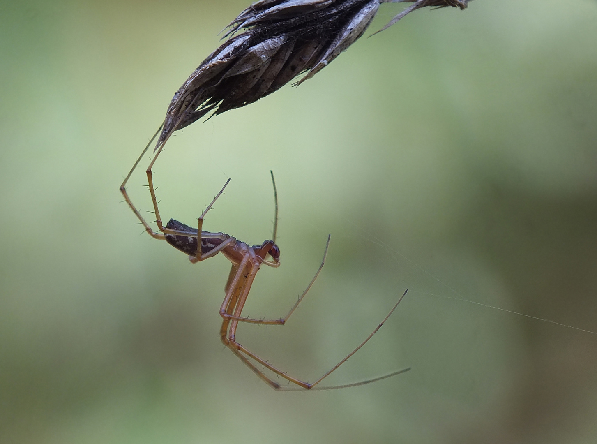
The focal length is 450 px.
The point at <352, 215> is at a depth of 3 centimetres.
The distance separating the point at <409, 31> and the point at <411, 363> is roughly 2 centimetres.
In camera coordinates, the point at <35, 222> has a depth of 3 centimetres.
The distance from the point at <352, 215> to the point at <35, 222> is 2 centimetres.
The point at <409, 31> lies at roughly 3 centimetres from the camera.
